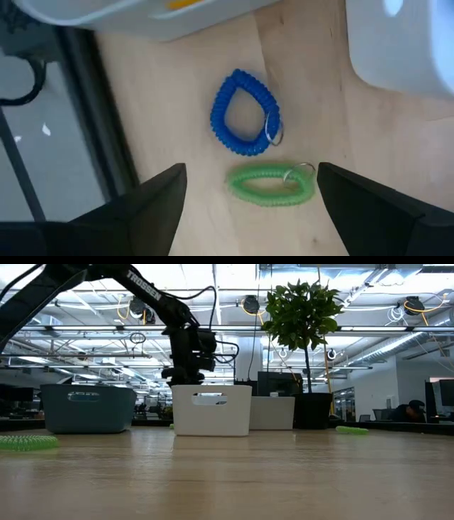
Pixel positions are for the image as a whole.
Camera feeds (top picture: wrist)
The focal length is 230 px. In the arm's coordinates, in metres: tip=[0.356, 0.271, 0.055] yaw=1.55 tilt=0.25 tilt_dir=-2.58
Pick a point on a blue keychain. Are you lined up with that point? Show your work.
Blue keychain: at (244, 122)
Where the gripper would land: (253, 150)
Error right in the picture ≈ -0.007 m
Error up in the picture ≈ 0.017 m
Picture right, in the arm's axes = (cos(yaw), sin(yaw)) = (cos(1.55), sin(1.55)) = (0.021, 1.000)
Picture up, in the arm's axes = (-sin(yaw), cos(yaw)) = (-1.000, 0.021)
Move = error right × picture right + error up × picture up = -0.007 × (0.021, 1.000) + 0.017 × (-1.000, 0.021) = (-0.017, -0.007) m
New position = tip + move = (0.356, 0.271) + (-0.017, -0.007) = (0.339, 0.264) m
Length of the move = √((-0.017)² + (-0.007)²) = 0.018 m
Lined up (within 0.02 m)? 0.018 < 0.02, so yes
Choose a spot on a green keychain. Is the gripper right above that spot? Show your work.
Green keychain: at (270, 185)
Where the gripper would land: (253, 150)
Error right in the picture ≈ 0.012 m
Error up in the picture ≈ -0.027 m
Picture right, in the arm's axes = (cos(yaw), sin(yaw)) = (cos(1.55), sin(1.55)) = (0.021, 1.000)
Picture up, in the arm's axes = (-sin(yaw), cos(yaw)) = (-1.000, 0.021)
Move = error right × picture right + error up × picture up = 0.012 × (0.021, 1.000) + (-0.027) × (-1.000, 0.021) = (0.027, 0.011) m
New position = tip + move = (0.356, 0.271) + (0.027, 0.011) = (0.383, 0.282) m
Length of the move = √(0.027² + 0.011²) = 0.029 m
Lined up (within 0.02 m)? 0.029 ≥ 0.02, so no
